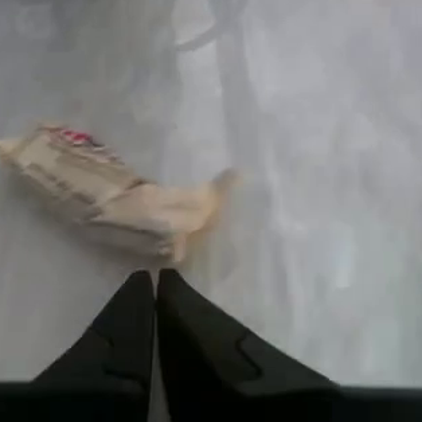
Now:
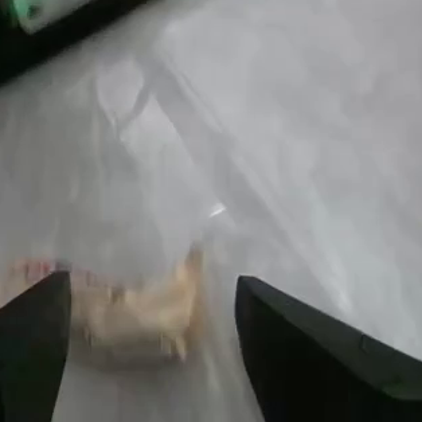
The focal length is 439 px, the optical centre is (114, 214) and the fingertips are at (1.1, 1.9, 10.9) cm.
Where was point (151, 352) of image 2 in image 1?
[147, 245]
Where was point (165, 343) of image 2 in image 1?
[165, 241]
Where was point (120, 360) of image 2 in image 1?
[114, 244]
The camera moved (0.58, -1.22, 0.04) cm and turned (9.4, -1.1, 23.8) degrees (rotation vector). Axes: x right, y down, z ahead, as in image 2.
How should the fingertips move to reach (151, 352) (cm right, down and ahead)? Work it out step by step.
Match in image 1: (147, 245)
Lens distortion: small
With the camera's turn undone = (147, 245) rotated by (-9.4, 1.1, -23.8) degrees = (181, 299)
Shift in y = 299 - 352 = -53 px
Pixels from centre = 299 - 214 = 85 px
Depth = (focal length * move down - pixels from centre * move ahead) / shift = (439 * (-1.22) - 85 * 0.04) / (-53) = (-535.58 - 3.4) / (-53) = -538.98 / (-53) = 10.2 cm
Right of the camera = (x - centre x) * depth / focal length = (151 - 114) * 10.2 / 439 = 0.9 cm
Down from the camera = (y - centre y) * depth / focal length = (352 - 214) * 10.2 / 439 = 3.2 cm
Offset = (right, down, depth) - fingertips = (0.9, 3.2, 10.2) - (1.1, 1.9, 10.9) = (-0.2, 1.3, -0.7) cm
Between the fingers? maybe
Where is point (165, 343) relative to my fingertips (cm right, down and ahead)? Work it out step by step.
Match in image 1: (165, 241)
Lens distortion: small
With the camera's turn undone = (165, 241) rotated by (-9.4, 1.1, -23.8) degrees = (196, 287)
Shift in y = 287 - 343 = -56 px
Pixels from centre = 287 - 214 = 73 px
Depth = (focal length * move down - pixels from centre * move ahead) / shift = (439 * (-1.22) - 73 * 0.04) / (-56) = (-535.58 - 2.92) / (-56) = -538.5 / (-56) = 9.6 cm
Right of the camera = (x - centre x) * depth / focal length = (165 - 114) * 9.6 / 439 = 1.1 cm
Down from the camera = (y - centre y) * depth / focal length = (343 - 214) * 9.6 / 439 = 2.8 cm
Offset = (right, down, depth) - fingertips = (1.1, 2.8, 9.6) - (1.1, 1.9, 10.9) = (0.0, 0.9, -1.3) cm
Between the fingers? yes
